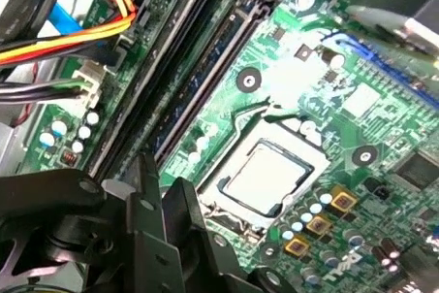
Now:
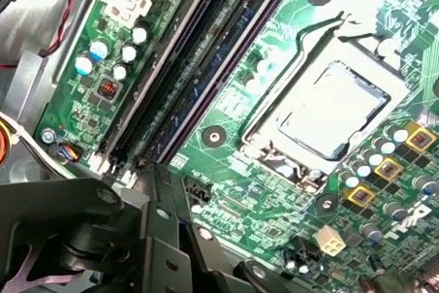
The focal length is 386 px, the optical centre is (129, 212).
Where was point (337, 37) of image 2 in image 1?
[264, 118]
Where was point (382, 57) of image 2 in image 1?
[304, 135]
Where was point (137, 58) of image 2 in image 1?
[93, 133]
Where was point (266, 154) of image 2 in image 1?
[211, 211]
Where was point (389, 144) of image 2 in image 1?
[316, 205]
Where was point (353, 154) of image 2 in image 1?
[288, 211]
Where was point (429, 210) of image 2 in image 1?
[360, 256]
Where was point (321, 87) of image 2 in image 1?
[253, 158]
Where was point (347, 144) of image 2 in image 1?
[281, 204]
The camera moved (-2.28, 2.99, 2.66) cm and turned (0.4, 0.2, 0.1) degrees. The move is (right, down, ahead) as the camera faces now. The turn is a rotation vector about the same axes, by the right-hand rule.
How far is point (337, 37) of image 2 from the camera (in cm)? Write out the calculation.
Same point in image 1: (264, 118)
Lens distortion: small
Without the rotation = (264, 118) rotated by (-0.4, -0.2, -0.1) degrees = (262, 121)
Parallax in y = 121 - 37 = 84 px
Pixels from centre = 121 - 212 = -91 px
Depth = (focal length * move down - pixels from centre * move ahead) / parallax = (386 * 2.99 - (-91) * 2.66) / 84 = (1154.14 - (-242.06)) / 84 = 1396.2 / 84 = 16.6 cm
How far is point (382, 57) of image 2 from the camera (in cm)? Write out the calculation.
Same point in image 1: (304, 135)
Lens distortion: small
Without the rotation = (304, 135) rotated by (-0.4, -0.2, -0.1) degrees = (302, 138)
Parallax in y = 138 - 57 = 81 px
Pixels from centre = 138 - 212 = -74 px
Depth = (focal length * move down - pixels from centre * move ahead) / parallax = (386 * 2.99 - (-74) * 2.66) / 81 = (1154.14 - (-196.84)) / 81 = 1350.98 / 81 = 16.7 cm
